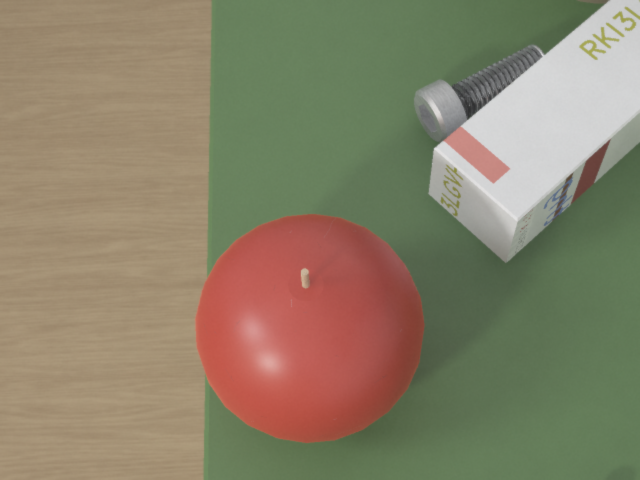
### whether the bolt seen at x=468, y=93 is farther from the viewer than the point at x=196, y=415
no

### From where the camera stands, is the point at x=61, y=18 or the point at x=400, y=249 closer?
the point at x=400, y=249

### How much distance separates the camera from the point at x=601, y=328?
0.452 meters

